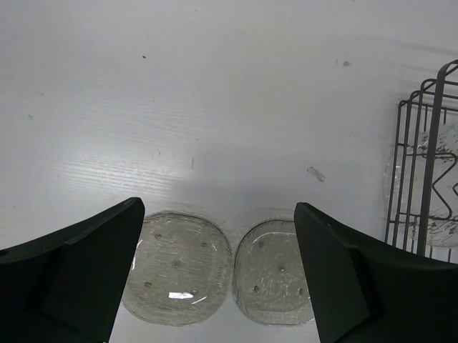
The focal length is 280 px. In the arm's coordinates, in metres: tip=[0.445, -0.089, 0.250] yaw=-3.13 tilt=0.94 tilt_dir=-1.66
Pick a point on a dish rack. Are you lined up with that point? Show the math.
Dish rack: at (424, 103)
Going straight down, the gripper lands at: (201, 195)
Error right in the image ~ 0.323 m
Error up in the image ~ 0.137 m
Image right, in the arm's axes = (cos(yaw), sin(yaw)) = (cos(-3.13), sin(-3.13)) = (-1.000, -0.012)
Image up, in the arm's axes = (-sin(yaw), cos(yaw)) = (0.012, -1.000)
Move = error right * image right + error up * image up = 0.323 * (-1.000, -0.012) + 0.137 * (0.012, -1.000) = (-0.321, -0.141) m
Goal = tip + move = (0.445, -0.089) + (-0.321, -0.141) = (0.124, -0.230) m
Length of the move = sqrt((-0.321)**2 + (-0.141)**2) = 0.351 m
Lined up (within 0.02 m)? 0.351 >= 0.02, so no
